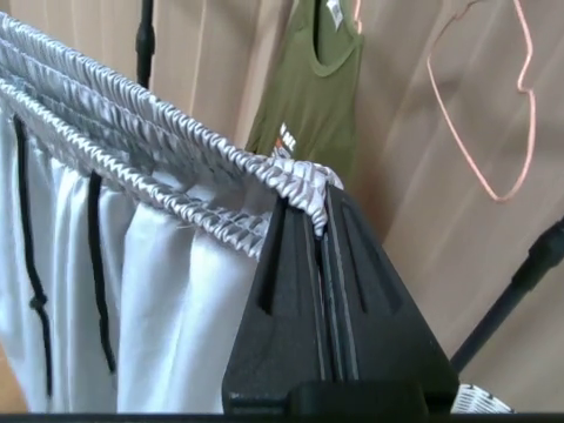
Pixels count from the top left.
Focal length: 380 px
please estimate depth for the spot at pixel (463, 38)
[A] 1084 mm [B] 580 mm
B
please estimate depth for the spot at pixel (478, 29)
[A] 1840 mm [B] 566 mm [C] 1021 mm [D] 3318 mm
B
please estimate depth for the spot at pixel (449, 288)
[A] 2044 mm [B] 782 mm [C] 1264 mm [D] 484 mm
B
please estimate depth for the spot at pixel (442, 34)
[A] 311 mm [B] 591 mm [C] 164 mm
B
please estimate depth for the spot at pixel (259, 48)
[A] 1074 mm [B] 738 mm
B
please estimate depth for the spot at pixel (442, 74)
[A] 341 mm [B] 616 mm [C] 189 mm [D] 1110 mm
B
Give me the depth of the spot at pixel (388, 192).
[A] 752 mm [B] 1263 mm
A
